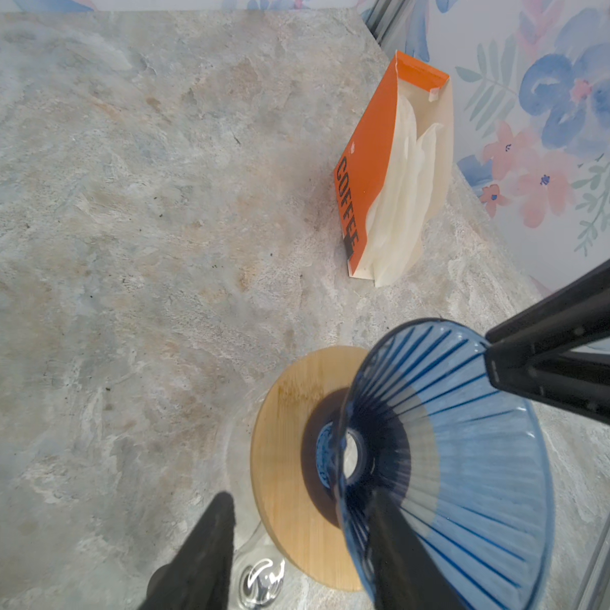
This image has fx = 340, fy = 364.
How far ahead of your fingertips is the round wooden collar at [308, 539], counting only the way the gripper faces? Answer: 2.7 centimetres
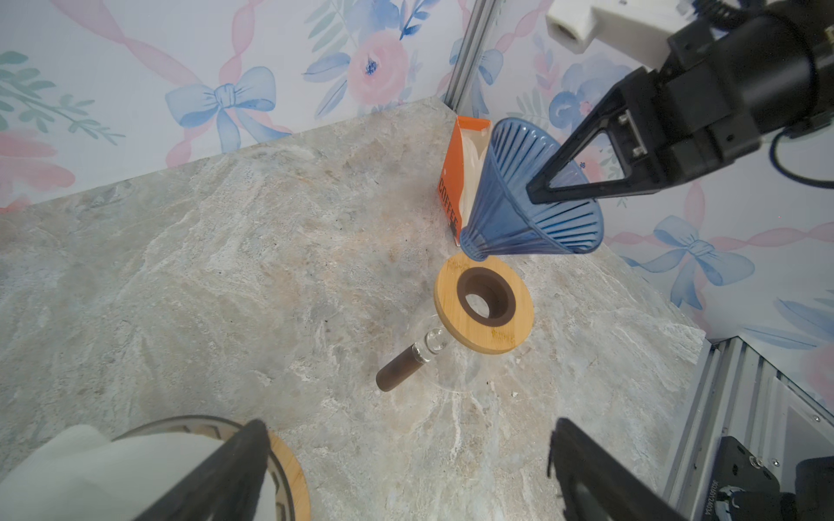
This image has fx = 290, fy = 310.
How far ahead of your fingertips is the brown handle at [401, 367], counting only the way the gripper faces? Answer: 14.7 centimetres
